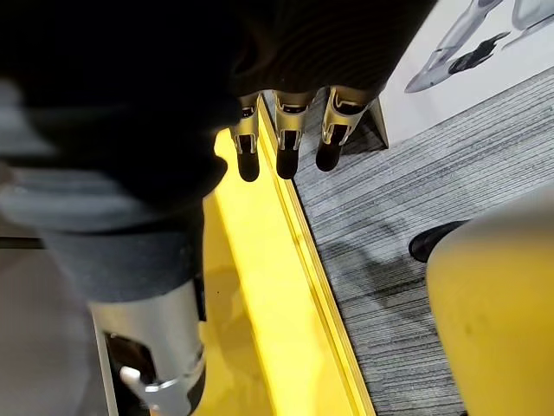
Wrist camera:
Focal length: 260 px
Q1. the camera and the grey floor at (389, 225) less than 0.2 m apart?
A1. no

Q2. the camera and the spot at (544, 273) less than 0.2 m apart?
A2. yes

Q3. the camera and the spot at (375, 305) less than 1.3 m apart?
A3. yes

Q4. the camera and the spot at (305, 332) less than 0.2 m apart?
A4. no

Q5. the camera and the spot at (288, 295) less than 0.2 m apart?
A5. no

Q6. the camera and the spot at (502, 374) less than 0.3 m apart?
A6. yes

